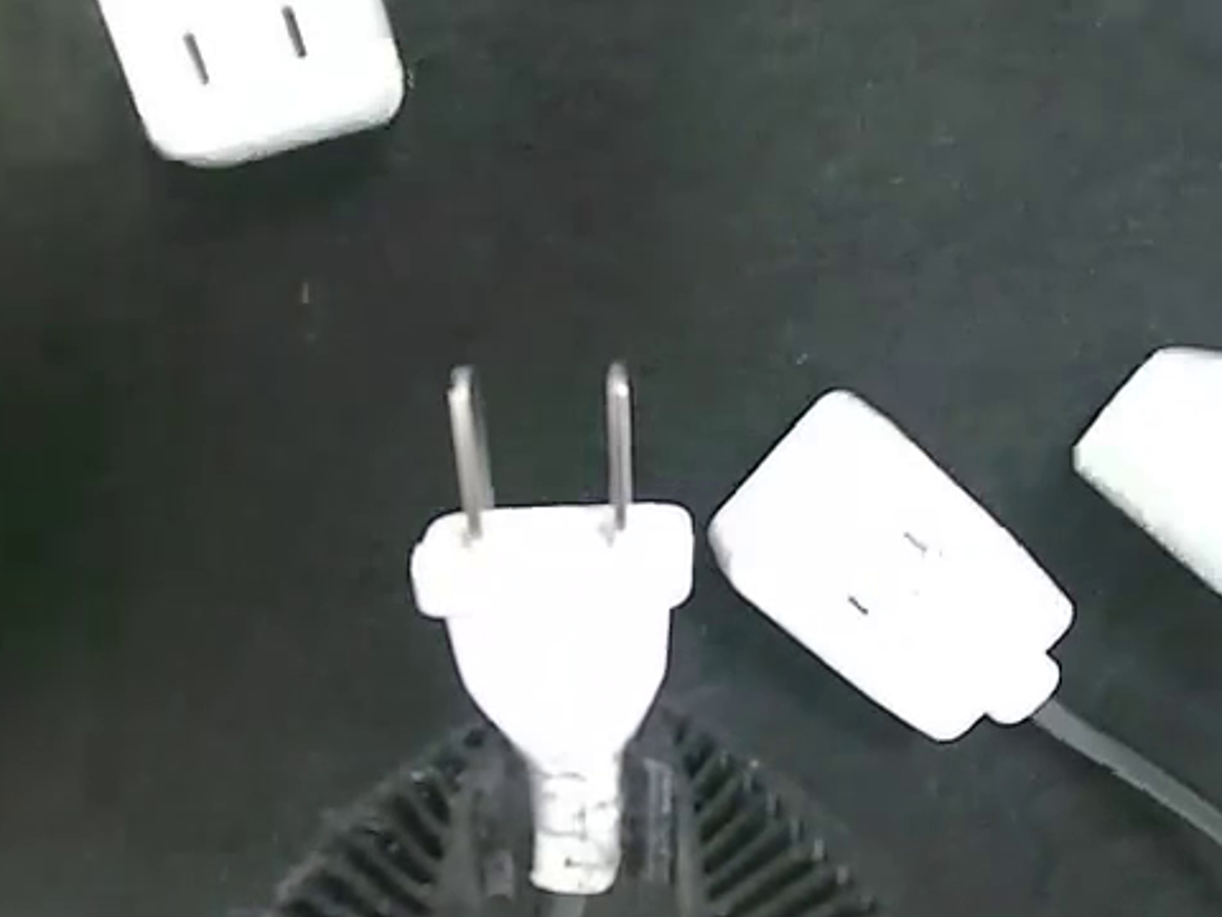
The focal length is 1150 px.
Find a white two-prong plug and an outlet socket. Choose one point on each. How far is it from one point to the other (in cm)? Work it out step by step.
White two-prong plug: pixel (556, 597), depth ≈ 10.6 cm
Outlet socket: pixel (250, 59), depth ≈ 13.7 cm
Difference across the image ≈ 7.4 cm
Depth difference = 13.7 − 10.6 = 3.1 cm
Distance = √(difference across the image² + depth difference²) = √(7.4² + 3.1²) = 8.0 cm
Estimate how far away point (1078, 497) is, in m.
0.18
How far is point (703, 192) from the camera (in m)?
0.16
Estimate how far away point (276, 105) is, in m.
0.14
